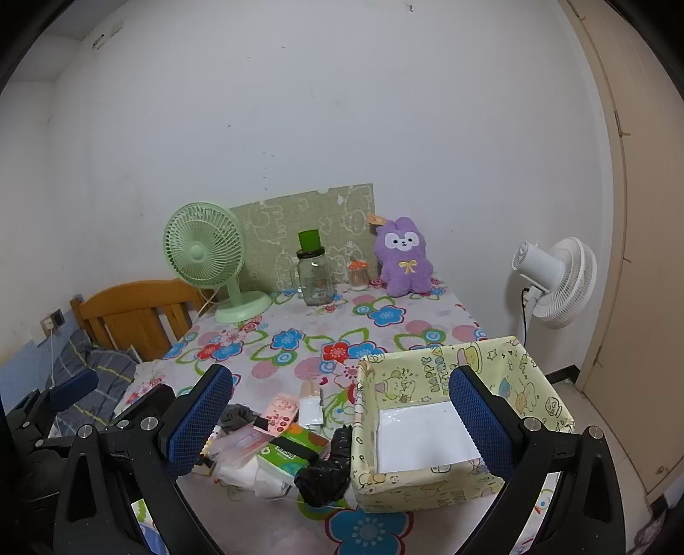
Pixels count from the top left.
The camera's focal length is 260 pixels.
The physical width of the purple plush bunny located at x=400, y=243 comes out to 0.118 meters.
